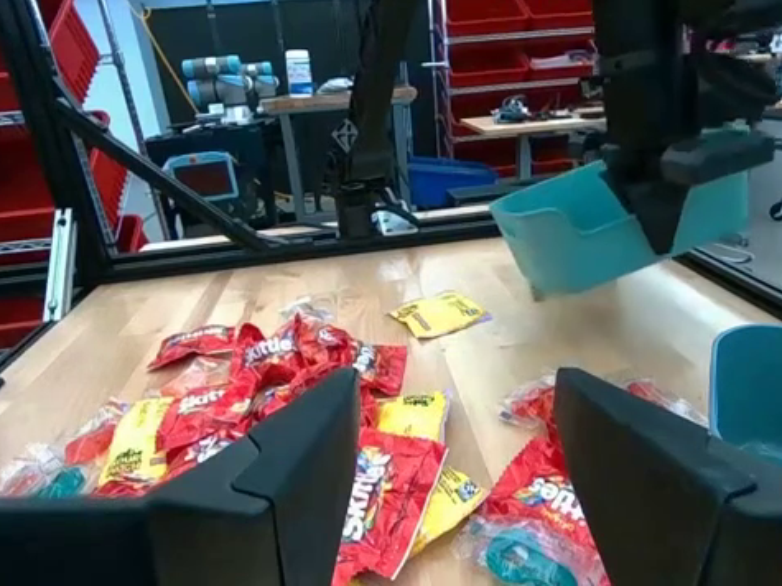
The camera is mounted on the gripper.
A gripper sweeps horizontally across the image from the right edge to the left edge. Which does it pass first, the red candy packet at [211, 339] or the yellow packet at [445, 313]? The yellow packet.
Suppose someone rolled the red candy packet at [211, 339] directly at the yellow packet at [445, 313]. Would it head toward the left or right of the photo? Right.
